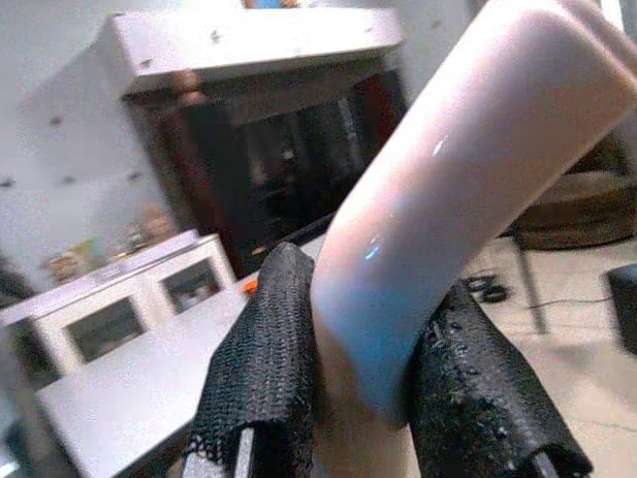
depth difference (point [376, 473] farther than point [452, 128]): 2.1 cm
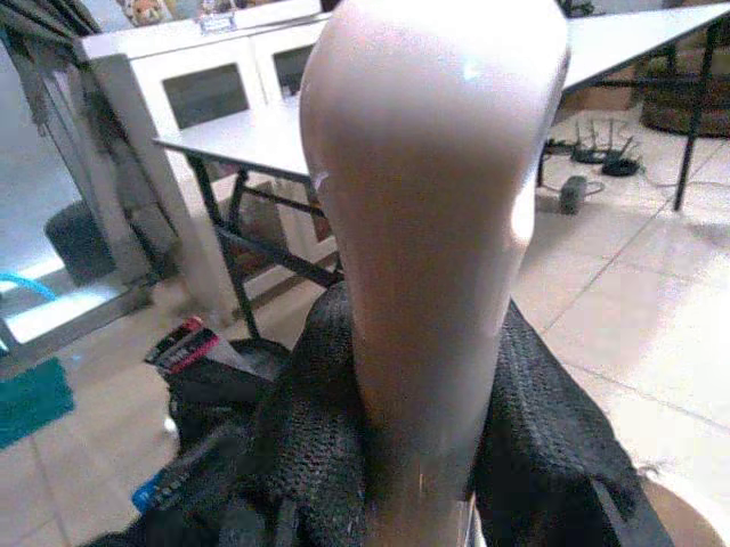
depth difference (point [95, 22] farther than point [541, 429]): 122.4 cm
